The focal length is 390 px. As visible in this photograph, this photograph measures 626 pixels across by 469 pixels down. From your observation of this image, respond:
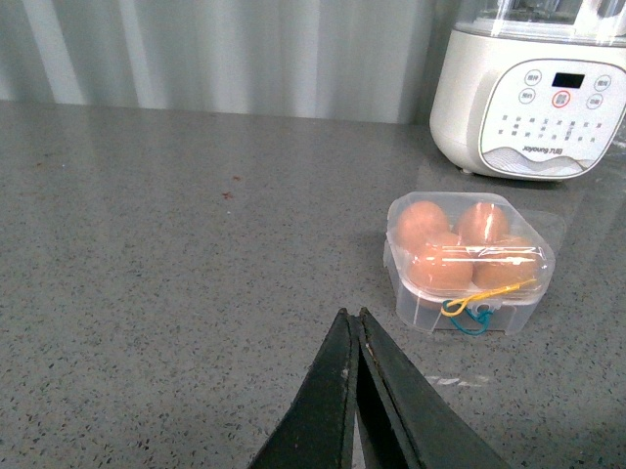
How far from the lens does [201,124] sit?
2.229 ft

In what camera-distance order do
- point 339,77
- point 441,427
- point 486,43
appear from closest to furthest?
point 441,427 < point 486,43 < point 339,77

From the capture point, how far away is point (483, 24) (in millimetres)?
455

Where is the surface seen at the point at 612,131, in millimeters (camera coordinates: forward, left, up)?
(438, -340, 124)

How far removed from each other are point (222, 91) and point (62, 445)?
2.088 feet

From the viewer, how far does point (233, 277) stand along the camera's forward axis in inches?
12.05

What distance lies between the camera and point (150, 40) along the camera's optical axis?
0.664 meters

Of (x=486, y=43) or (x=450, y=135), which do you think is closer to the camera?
(x=486, y=43)

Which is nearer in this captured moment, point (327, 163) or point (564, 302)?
point (564, 302)

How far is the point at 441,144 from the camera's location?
525 mm

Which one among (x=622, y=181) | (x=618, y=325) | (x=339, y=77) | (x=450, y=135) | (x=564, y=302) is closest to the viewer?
(x=618, y=325)

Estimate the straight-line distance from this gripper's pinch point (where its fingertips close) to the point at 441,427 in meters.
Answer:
0.042

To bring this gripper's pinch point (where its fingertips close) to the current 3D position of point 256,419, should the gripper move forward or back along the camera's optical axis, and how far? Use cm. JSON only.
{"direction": "forward", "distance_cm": 10.1}

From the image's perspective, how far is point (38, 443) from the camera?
18.7 cm

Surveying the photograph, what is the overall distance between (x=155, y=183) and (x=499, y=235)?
367 millimetres

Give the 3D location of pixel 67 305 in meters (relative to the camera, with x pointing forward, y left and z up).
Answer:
(0.269, 0.170, -0.045)

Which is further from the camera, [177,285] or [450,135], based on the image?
[450,135]

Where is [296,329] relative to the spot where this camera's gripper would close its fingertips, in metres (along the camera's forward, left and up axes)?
(0.159, 0.019, -0.038)

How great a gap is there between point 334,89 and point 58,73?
0.500m

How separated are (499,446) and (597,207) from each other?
389mm

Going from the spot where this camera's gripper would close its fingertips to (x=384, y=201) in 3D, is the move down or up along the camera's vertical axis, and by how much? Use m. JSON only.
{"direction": "up", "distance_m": 0.065}

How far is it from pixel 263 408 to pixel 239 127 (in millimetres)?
555

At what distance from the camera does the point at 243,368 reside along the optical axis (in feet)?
0.756

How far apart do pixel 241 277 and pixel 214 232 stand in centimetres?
7.8

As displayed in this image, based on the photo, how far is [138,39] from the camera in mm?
663

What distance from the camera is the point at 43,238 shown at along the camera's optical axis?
34.1cm

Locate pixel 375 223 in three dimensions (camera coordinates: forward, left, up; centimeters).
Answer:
(39.6, -6.3, 1.7)
